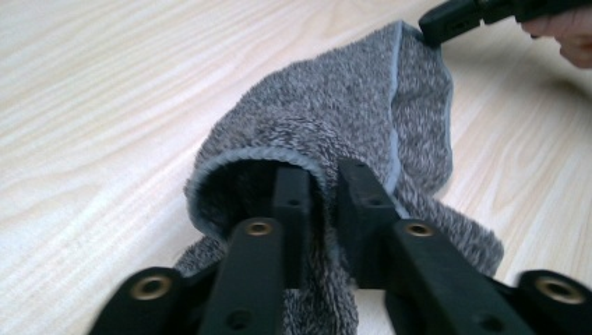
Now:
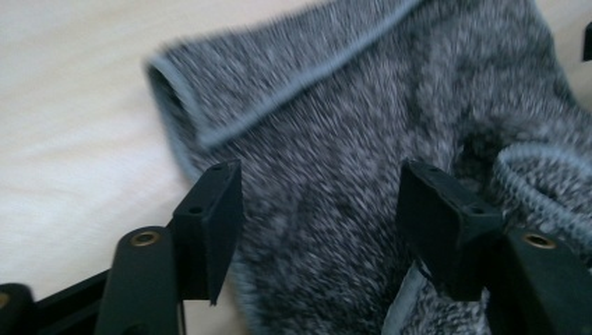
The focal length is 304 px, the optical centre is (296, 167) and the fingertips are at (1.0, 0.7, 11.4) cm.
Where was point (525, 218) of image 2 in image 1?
[340, 217]
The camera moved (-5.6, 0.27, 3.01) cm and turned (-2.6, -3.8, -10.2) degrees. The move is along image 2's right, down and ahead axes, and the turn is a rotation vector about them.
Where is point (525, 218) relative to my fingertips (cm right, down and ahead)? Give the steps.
Match in image 1: (340, 217)
Lens distortion: small
Corrected for the turn = (340, 217) rotated by (2.6, 3.8, 10.2) degrees = (352, 212)
Shift in x = 352 - 525 = -173 px
Pixels from centre = 352 - 296 = 56 px
Depth = (focal length * move right - pixels from centre * move ahead) / shift = (304 * (-5.6) - 56 * 3.01) / (-173) = (-1702.4 - 168.56) / (-173) = -1870.96 / (-173) = 10.8 cm
Right of the camera = (x - centre x) * depth / focal length = (525 - 296) * 10.8 / 304 = 8.1 cm
Down from the camera = (y - centre y) * depth / focal length = (218 - 167) * 10.8 / 304 = 1.8 cm
From the fingertips = (right, down, depth) - fingertips = (8.1, 1.8, 10.8) - (1.0, 0.7, 11.4) = (7.1, 1.1, -0.6) cm
Between the fingers? no
